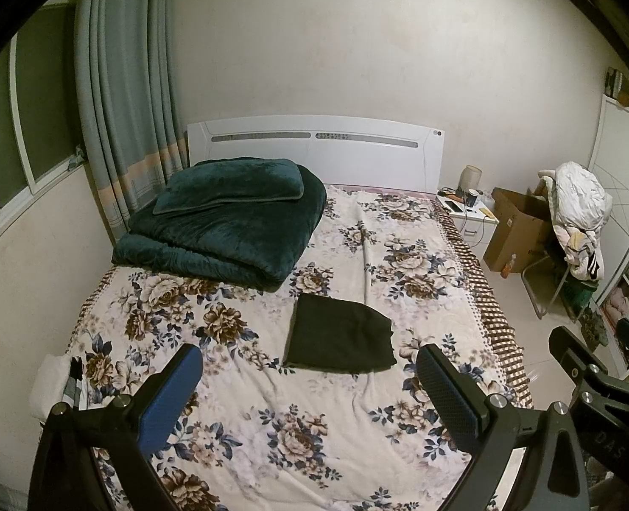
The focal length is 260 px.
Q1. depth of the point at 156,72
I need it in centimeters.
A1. about 104.9 cm

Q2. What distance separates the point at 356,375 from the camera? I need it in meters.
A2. about 0.664 m

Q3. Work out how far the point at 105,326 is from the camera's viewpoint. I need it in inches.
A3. about 27.7 in

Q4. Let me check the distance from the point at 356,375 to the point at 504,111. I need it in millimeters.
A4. about 1949 mm

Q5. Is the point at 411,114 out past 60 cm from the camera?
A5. yes

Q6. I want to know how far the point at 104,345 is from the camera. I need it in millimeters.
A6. about 644 mm

